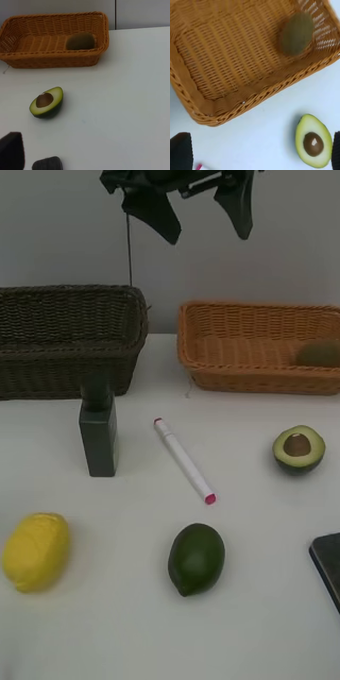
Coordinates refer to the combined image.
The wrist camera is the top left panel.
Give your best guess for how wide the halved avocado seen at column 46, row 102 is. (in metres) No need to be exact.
0.05 metres
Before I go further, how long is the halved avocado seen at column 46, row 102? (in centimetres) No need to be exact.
8 centimetres
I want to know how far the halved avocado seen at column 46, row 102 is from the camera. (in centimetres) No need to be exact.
44 centimetres
